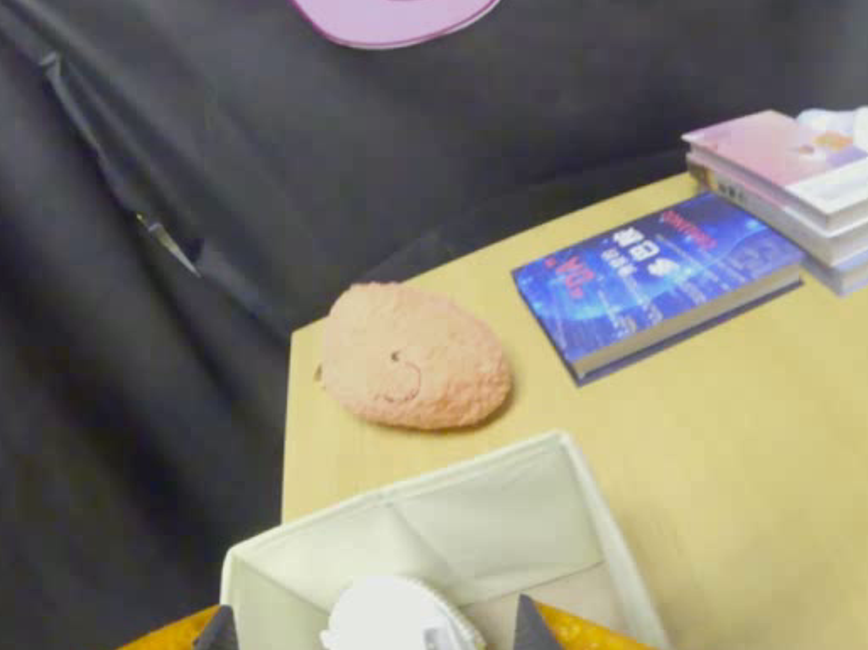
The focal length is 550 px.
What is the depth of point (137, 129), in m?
0.586
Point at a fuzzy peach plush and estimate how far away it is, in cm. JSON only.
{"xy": [414, 358], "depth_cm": 44.4}
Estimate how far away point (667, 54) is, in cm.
54.3
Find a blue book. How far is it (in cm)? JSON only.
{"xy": [652, 281], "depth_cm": 45.4}
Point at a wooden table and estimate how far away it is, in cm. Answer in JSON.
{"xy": [840, 488], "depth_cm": 28.1}
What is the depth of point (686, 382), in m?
0.409
